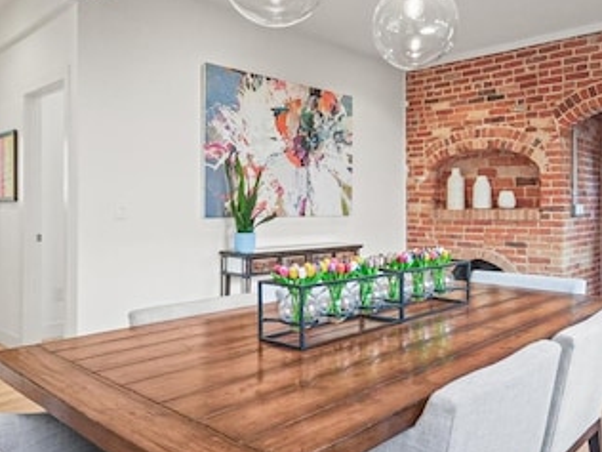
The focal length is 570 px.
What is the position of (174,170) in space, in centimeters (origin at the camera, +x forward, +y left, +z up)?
(395, 88, 39)

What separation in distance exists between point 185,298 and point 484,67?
3.51m

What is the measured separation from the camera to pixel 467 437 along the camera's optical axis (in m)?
1.09

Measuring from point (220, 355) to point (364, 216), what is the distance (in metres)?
4.09

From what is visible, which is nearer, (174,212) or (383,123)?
(174,212)

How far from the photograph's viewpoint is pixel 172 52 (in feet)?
12.9

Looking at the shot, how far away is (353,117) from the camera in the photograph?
537 cm

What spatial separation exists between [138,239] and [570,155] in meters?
3.72

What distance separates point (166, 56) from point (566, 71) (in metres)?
3.34

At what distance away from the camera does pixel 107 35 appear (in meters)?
3.61

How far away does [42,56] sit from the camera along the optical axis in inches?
155

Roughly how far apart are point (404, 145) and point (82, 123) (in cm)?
350

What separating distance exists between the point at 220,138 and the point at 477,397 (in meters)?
3.39

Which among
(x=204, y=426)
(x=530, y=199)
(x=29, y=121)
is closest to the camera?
(x=204, y=426)

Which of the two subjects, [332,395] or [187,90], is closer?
[332,395]

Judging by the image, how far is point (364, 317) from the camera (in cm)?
187

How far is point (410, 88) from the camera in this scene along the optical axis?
5964 millimetres

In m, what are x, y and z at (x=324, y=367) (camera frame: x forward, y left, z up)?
(1.40, -0.06, -0.34)

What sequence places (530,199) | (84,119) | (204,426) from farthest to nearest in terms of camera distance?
(530,199) → (84,119) → (204,426)

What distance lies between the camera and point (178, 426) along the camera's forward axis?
1.04 m

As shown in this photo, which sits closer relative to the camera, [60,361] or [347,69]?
[60,361]

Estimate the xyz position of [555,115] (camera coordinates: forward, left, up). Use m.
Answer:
(4.89, -2.20, 0.96)

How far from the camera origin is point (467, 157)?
5772mm
